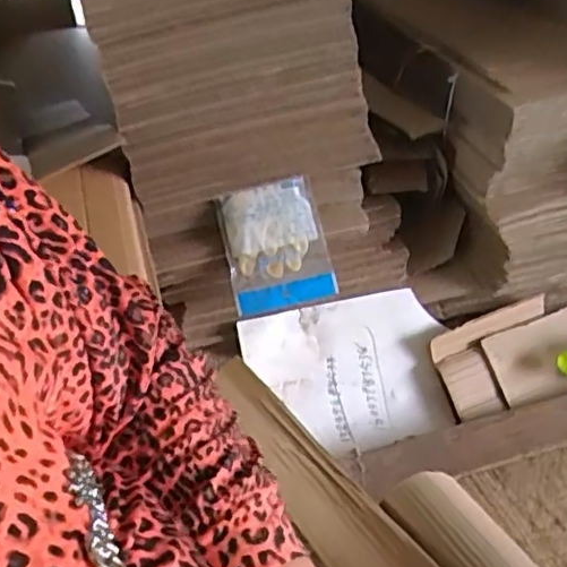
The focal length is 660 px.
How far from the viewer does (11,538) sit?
0.542 ft

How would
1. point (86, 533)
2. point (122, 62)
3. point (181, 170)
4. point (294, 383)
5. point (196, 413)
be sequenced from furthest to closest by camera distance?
point (294, 383) > point (181, 170) > point (122, 62) > point (196, 413) > point (86, 533)

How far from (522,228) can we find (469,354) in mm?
201

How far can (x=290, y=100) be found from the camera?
86.3 centimetres

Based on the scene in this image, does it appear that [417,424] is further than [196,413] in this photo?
Yes

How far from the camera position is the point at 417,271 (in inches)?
42.41

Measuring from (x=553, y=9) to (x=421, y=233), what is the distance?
37.5 cm

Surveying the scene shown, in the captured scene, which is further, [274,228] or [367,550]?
[274,228]

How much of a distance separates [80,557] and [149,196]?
0.744 m

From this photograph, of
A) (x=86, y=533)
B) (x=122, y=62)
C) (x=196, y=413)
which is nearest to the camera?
(x=86, y=533)

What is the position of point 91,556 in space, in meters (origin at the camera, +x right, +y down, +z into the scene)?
(-0.052, 0.073, 0.180)

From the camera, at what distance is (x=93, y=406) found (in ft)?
0.904

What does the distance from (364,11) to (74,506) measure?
3.528 feet

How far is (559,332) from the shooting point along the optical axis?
3.342 feet

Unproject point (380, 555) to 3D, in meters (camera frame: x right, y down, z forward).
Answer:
(0.092, 0.257, 0.640)

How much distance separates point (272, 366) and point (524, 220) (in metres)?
0.414

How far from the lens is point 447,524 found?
0.629 meters

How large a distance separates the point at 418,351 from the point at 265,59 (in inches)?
18.77

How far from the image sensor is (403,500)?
667 mm

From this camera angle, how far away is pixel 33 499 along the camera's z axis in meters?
0.178

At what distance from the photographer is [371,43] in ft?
3.420

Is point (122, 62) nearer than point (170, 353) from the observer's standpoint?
No

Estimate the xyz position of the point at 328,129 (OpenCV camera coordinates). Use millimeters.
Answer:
(62, -209, 889)
